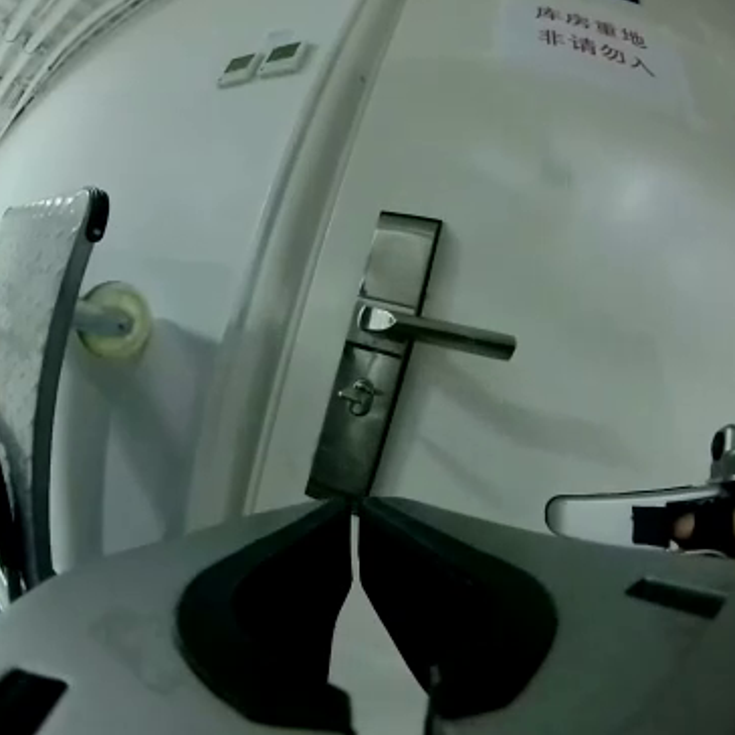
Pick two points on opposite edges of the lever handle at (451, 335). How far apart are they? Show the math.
Actual size ≈ 13.3 cm
Edge pixels: (358, 317), (516, 349)
Size in the image = sqrt((516 - 358)^2 + (349 - 317)^2) = 161 px
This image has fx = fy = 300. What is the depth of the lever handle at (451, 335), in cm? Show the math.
Distance = focal length * actual size / size in the image = 300 * 13.3 / 161 = 24.8 cm
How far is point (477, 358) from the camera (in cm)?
28.5
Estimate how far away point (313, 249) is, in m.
0.354
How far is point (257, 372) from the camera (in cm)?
36.7
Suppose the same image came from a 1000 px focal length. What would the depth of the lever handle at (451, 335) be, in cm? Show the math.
Distance = focal length * actual size / size in the image = 1000 * 13.3 / 161 = 82.6 cm
